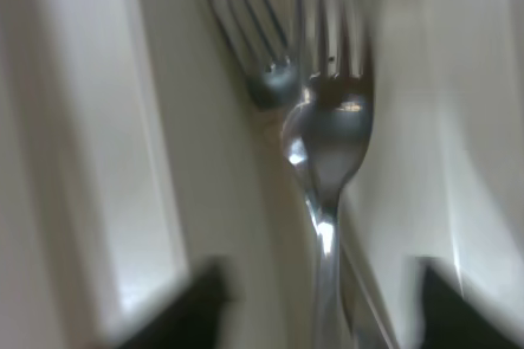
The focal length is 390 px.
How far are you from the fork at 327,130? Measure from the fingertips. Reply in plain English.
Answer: That's about 67 millimetres.
